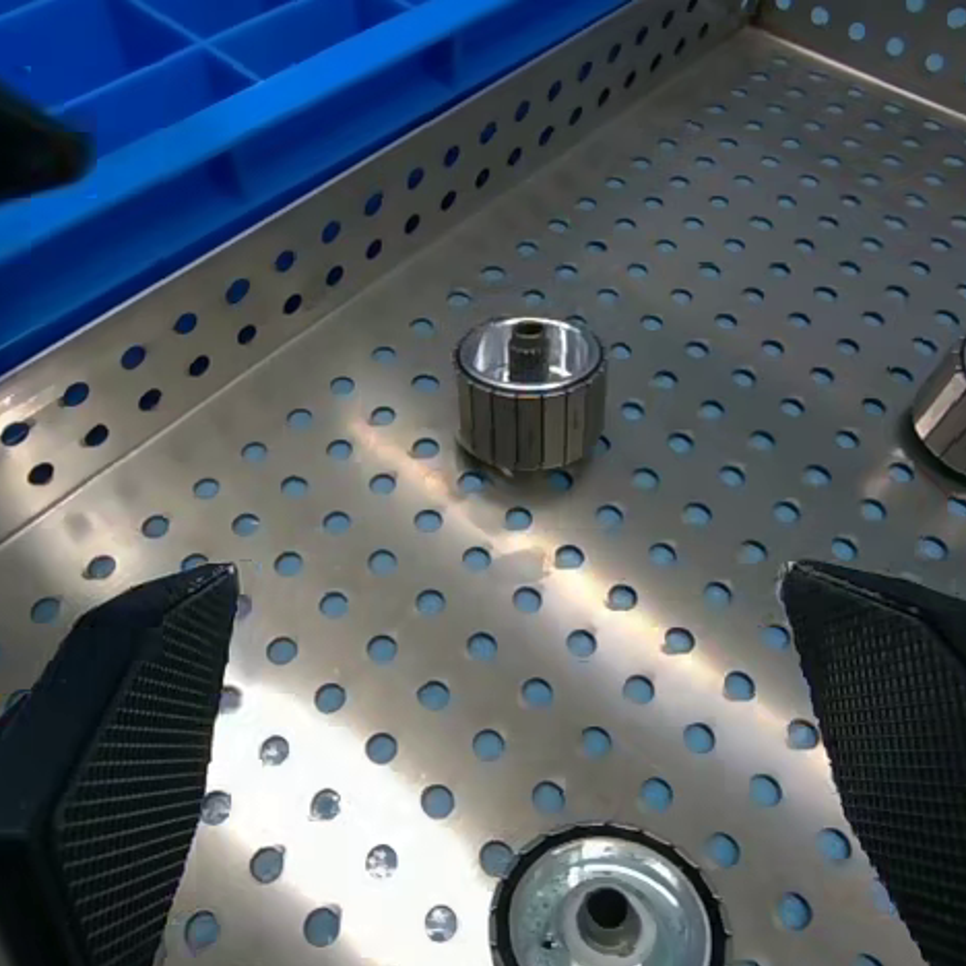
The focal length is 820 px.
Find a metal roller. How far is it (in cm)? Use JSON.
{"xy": [531, 372], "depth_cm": 20.5}
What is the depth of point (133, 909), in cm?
6.9
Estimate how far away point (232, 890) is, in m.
0.163
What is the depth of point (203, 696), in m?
0.090
